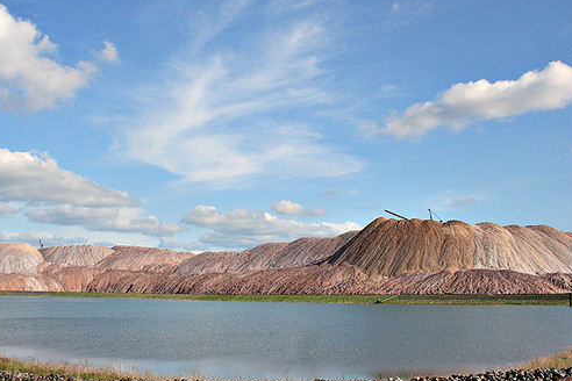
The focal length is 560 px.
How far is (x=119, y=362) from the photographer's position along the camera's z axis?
2976cm

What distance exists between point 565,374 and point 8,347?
32.3m

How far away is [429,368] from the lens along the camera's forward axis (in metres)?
29.2

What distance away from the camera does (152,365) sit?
29.5 meters

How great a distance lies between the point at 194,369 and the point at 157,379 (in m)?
5.26

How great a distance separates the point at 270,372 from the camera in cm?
2718

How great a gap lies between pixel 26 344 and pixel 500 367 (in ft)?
99.6

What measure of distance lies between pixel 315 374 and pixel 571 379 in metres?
10.6

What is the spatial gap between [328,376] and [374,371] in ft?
10.8

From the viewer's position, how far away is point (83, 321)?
61.5m

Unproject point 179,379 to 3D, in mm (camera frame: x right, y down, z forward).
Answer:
(-4328, 7669, 22584)

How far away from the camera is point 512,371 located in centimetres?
2164

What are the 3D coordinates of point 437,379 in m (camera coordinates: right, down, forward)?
(5.49, 6.90, 20.97)

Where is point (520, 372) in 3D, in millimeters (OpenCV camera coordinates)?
(8647, 6761, 21549)

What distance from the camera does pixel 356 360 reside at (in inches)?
1243

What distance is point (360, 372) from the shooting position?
27543 millimetres

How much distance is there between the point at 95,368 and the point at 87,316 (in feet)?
157

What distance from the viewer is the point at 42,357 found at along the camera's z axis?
31807 mm
